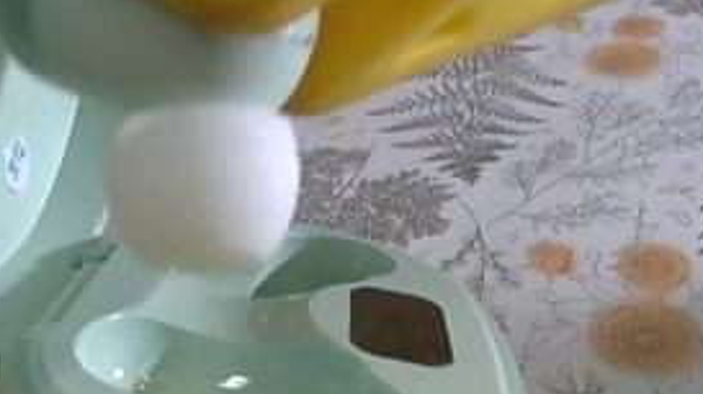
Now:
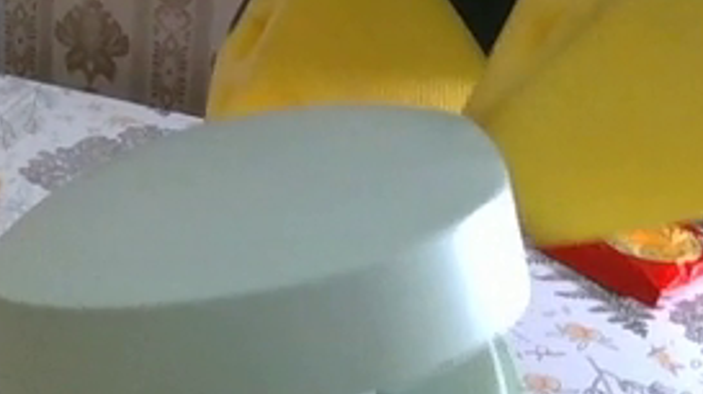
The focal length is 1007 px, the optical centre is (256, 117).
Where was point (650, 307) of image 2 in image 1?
out of view
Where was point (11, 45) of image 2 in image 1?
out of view
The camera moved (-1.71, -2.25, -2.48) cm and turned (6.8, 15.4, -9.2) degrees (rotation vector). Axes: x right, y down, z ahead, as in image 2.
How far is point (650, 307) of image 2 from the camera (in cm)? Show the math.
Same point in image 1: out of view, so can't triangulate
Depth by eye ≈ 56.2 cm
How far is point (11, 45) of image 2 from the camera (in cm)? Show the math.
Same point in image 1: out of view, so can't triangulate
Depth by eye ≈ 86.5 cm
